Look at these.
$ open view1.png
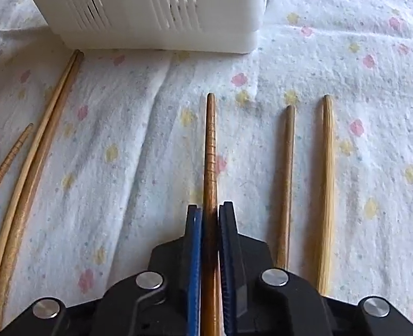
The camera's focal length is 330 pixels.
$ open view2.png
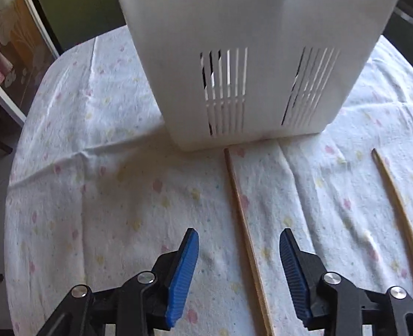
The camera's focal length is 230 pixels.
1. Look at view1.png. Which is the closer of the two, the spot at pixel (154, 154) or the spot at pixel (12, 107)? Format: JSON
{"answer": "spot at pixel (154, 154)"}
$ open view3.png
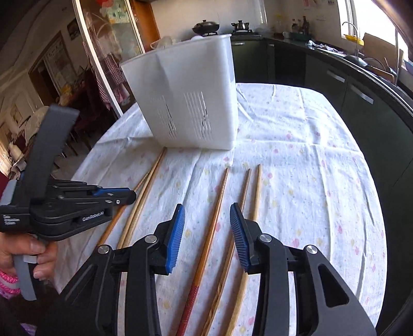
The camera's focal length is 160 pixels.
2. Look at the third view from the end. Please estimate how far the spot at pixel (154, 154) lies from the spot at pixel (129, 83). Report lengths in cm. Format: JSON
{"answer_cm": 5.0}
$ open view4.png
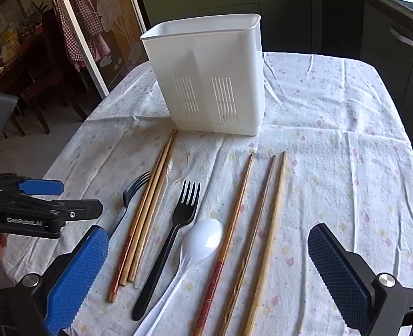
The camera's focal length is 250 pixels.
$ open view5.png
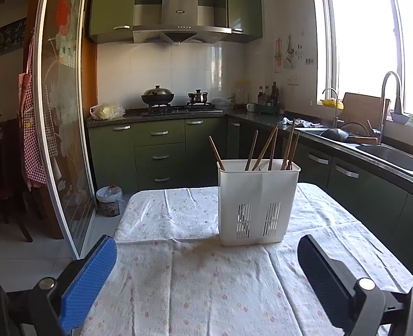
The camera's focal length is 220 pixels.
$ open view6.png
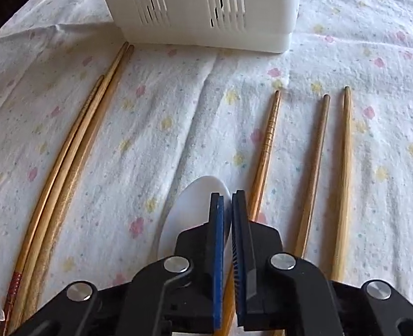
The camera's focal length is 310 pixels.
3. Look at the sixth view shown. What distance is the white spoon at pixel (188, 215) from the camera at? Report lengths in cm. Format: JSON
{"answer_cm": 14.2}
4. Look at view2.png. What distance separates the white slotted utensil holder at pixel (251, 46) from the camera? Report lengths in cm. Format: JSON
{"answer_cm": 9.9}
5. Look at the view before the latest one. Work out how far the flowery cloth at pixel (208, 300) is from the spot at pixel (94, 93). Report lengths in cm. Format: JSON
{"answer_cm": 231.6}
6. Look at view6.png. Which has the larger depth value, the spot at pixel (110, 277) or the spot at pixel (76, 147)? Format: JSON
{"answer": "spot at pixel (76, 147)"}
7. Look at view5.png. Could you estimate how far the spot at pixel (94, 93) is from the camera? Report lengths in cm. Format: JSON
{"answer_cm": 202.3}
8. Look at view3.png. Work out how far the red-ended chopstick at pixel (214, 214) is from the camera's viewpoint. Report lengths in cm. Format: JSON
{"answer_cm": 16.9}
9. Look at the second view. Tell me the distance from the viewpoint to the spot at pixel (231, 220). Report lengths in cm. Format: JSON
{"answer_cm": 15.9}
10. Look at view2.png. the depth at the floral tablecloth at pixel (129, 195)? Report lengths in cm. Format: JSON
{"answer_cm": 17.6}
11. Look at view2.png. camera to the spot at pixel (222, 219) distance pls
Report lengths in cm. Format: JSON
{"answer_cm": 16.0}
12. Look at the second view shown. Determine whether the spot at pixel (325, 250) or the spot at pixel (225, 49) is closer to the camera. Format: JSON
{"answer": "spot at pixel (225, 49)"}
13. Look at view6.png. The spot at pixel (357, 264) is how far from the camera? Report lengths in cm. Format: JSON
{"answer_cm": 12.4}
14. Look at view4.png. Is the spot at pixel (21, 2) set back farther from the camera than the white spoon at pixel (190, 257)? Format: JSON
{"answer": true}
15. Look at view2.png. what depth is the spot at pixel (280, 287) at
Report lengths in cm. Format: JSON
{"answer_cm": 13.4}
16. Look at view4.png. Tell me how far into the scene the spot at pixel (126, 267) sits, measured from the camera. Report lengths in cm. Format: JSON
{"answer_cm": 24.4}
